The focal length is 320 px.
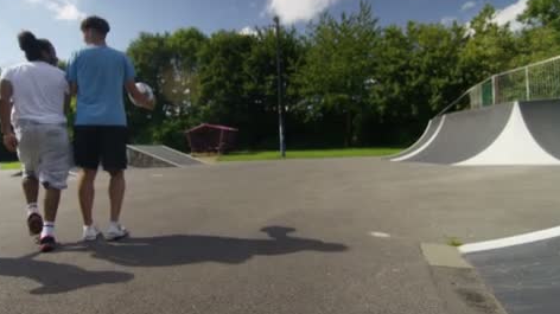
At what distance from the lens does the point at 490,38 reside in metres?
30.0

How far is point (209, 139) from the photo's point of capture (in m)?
27.9

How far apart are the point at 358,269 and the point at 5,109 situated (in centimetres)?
314

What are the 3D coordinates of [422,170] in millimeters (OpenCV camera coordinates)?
(3468, 301, 8228)

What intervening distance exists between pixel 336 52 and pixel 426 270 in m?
27.1

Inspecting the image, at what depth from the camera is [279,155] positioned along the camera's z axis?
1808 cm

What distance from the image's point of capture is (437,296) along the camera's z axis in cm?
183

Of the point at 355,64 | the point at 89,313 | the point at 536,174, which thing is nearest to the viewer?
the point at 89,313

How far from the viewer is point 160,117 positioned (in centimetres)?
3553

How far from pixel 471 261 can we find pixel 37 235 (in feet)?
11.7

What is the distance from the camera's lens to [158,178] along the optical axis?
323 inches

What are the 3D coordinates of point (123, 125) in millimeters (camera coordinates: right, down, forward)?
(-1485, -306, 2863)

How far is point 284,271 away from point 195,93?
3534 cm

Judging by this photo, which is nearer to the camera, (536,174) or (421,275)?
(421,275)

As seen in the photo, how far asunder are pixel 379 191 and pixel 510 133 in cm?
666

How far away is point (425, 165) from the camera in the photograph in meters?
9.41

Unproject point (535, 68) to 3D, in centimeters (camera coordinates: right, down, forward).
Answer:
(858, -305, 1160)

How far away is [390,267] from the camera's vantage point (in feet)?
7.40

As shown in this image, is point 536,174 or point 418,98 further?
point 418,98

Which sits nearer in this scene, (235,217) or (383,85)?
(235,217)

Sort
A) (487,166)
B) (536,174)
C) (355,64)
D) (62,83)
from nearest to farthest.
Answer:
1. (62,83)
2. (536,174)
3. (487,166)
4. (355,64)

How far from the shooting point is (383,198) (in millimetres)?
4783

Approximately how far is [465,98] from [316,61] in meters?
12.1
